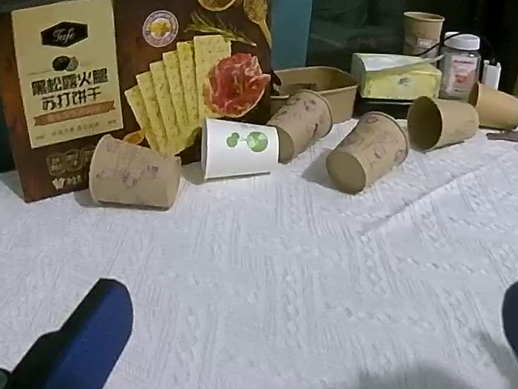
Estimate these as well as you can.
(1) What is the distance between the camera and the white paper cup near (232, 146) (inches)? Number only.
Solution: 19.6
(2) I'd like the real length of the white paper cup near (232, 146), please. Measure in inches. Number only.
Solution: 3.4
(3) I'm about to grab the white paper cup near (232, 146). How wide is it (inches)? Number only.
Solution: 2.3
